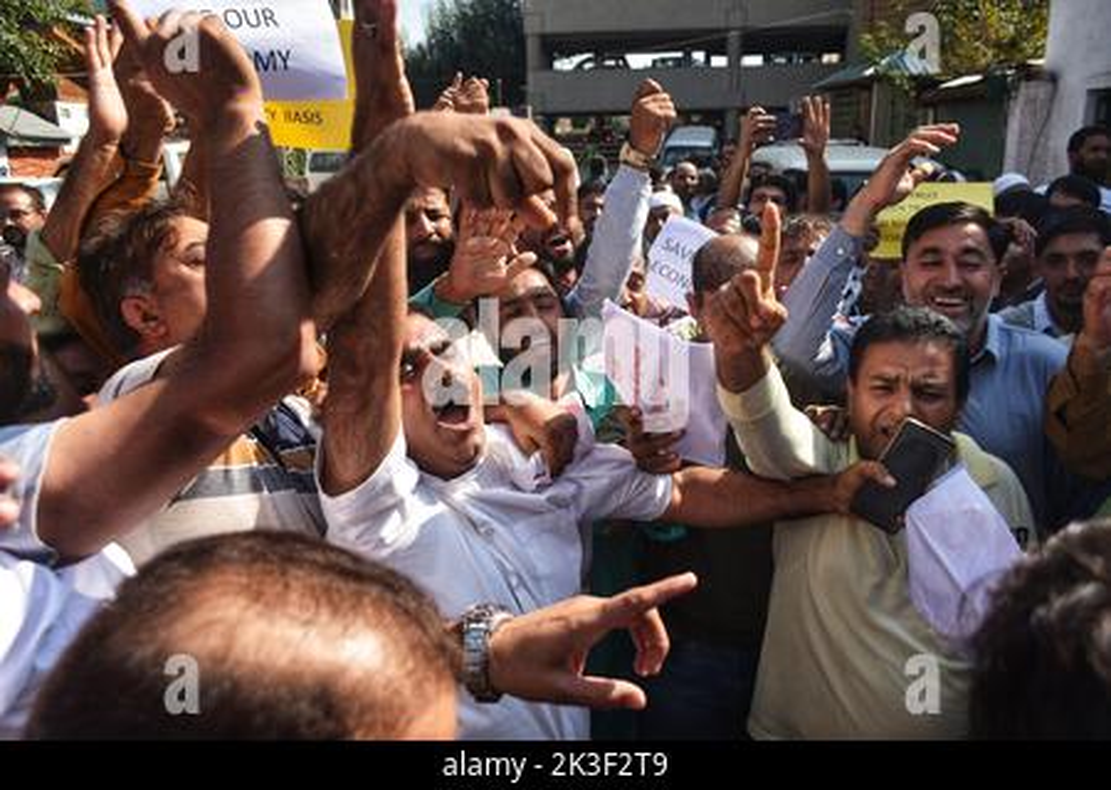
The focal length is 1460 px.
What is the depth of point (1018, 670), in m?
1.415
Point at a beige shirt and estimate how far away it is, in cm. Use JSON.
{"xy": [848, 596], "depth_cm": 213.5}
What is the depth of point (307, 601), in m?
1.350
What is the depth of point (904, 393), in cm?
227.1
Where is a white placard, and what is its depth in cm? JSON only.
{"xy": [956, 554], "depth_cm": 198.8}
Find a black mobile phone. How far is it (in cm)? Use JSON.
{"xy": [907, 472], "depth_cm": 207.2}
